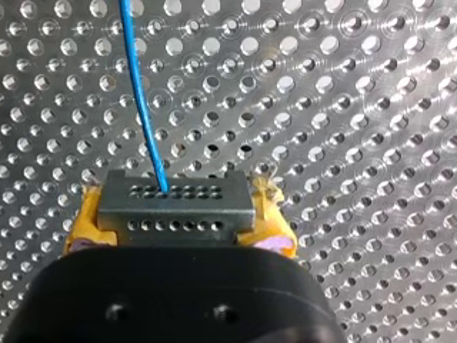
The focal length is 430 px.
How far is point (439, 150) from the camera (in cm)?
22.8
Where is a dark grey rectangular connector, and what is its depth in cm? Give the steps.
Location: (199, 213)
Endpoints: (99, 207), (253, 207)
Size in pixels = 253 - 99 = 154 px
Physical size ~ 4.4 cm
Depth = focal length * physical size / size in pixels = 430 * 4.4 / 154 = 12.3 cm
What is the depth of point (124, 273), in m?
0.084
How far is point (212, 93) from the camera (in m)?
0.234
